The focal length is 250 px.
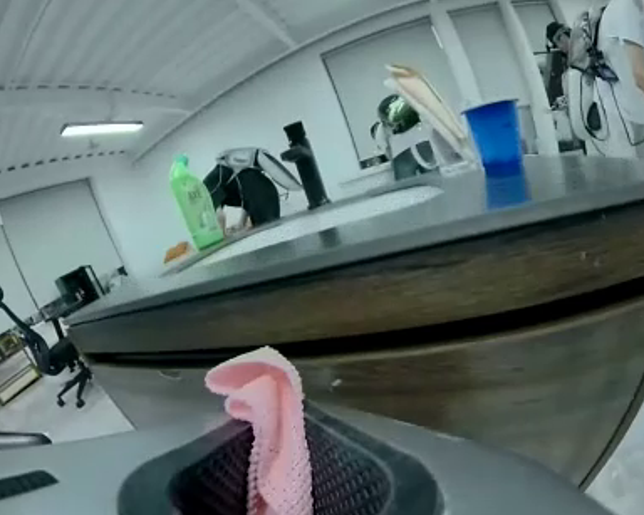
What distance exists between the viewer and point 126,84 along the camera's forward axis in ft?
7.454

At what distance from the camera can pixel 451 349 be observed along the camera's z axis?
0.170 meters

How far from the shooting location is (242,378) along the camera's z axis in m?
0.094

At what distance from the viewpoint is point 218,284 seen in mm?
189

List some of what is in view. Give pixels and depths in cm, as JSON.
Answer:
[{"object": "pink cloth", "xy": [270, 495], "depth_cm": 7.2}, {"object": "doors", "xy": [490, 344], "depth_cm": 16.3}]

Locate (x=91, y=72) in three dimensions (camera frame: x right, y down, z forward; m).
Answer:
(-2.335, -2.049, 1.716)

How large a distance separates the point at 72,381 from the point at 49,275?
2.598 m

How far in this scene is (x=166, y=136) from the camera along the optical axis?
3.860m

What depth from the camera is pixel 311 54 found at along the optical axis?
3.111 m

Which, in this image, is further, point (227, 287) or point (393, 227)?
point (227, 287)

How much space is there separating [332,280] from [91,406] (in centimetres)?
222.6

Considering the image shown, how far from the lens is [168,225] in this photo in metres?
4.445

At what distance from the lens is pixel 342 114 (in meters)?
3.336

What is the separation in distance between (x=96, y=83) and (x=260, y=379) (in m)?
3.693

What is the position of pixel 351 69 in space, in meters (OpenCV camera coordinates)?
(0.465, -2.588, 3.129)

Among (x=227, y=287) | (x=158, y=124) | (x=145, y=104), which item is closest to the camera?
(x=227, y=287)

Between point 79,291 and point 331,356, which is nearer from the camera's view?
point 331,356

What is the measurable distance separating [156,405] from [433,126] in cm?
60.4
